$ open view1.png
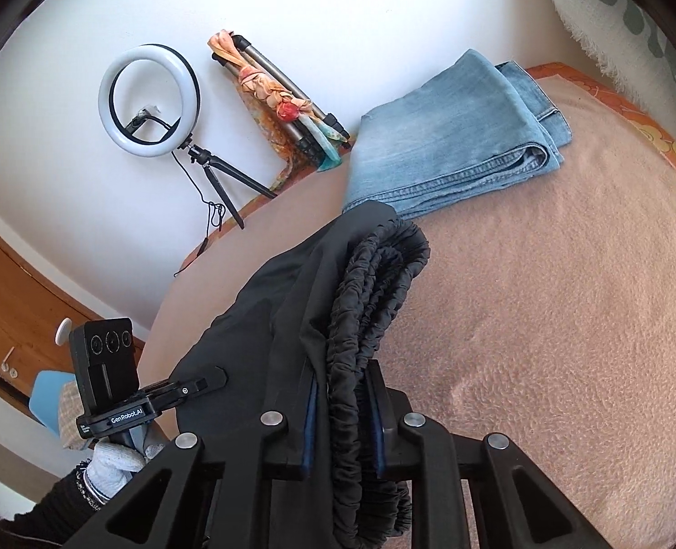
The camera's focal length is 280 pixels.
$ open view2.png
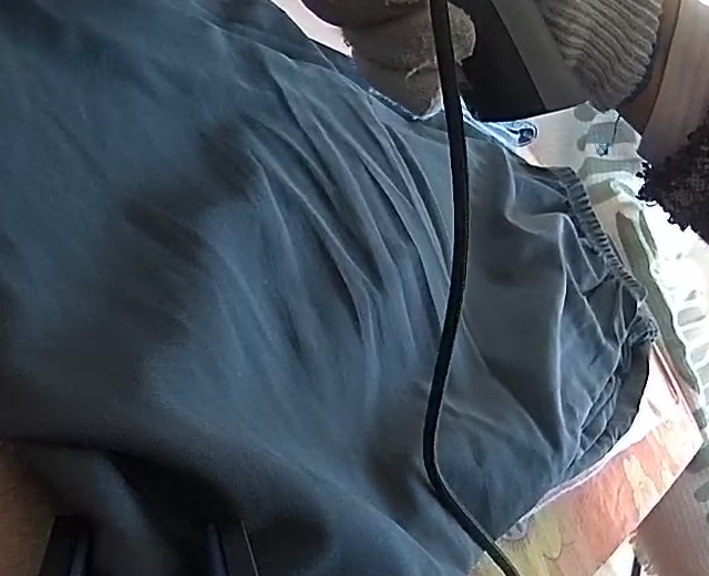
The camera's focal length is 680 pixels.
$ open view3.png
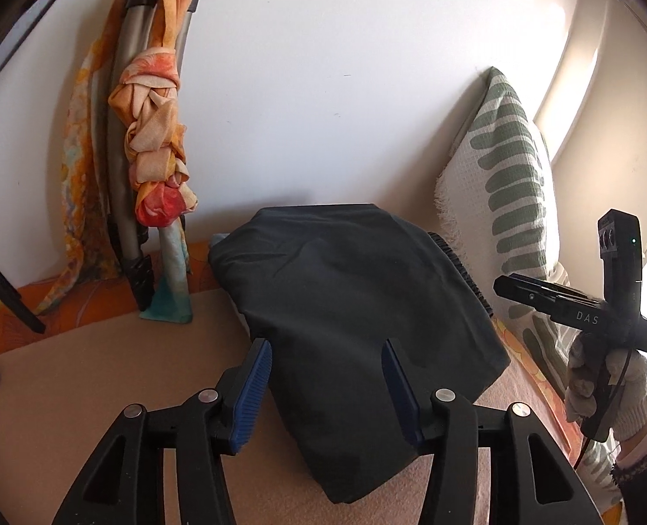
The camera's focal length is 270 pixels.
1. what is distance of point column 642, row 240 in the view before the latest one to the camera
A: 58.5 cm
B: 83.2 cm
B: 83.2 cm
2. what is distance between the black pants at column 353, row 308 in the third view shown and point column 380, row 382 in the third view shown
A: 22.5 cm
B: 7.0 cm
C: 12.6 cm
B: 7.0 cm
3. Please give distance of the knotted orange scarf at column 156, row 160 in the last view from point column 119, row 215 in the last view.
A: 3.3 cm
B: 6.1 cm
B: 6.1 cm
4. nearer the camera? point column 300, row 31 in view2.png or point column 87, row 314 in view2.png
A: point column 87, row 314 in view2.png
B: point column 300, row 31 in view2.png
A: point column 87, row 314 in view2.png
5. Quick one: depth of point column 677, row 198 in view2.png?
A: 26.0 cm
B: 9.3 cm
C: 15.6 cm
A: 26.0 cm
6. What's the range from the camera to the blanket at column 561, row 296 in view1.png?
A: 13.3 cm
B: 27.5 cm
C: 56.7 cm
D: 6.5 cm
A: 13.3 cm
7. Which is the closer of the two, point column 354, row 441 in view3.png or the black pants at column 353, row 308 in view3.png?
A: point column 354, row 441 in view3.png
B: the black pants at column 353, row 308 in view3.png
A: point column 354, row 441 in view3.png
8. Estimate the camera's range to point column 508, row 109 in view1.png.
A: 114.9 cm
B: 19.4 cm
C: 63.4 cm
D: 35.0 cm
B: 19.4 cm
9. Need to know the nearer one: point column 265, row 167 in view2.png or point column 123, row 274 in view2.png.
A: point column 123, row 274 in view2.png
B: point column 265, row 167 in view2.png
A: point column 123, row 274 in view2.png
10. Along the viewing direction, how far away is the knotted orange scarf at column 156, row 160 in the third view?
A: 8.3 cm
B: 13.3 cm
B: 13.3 cm
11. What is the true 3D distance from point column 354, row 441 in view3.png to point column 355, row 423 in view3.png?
1.3 cm
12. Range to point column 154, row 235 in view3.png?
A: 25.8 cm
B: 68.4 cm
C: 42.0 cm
A: 25.8 cm
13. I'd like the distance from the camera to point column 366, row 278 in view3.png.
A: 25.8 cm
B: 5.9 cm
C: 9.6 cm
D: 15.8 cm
A: 25.8 cm
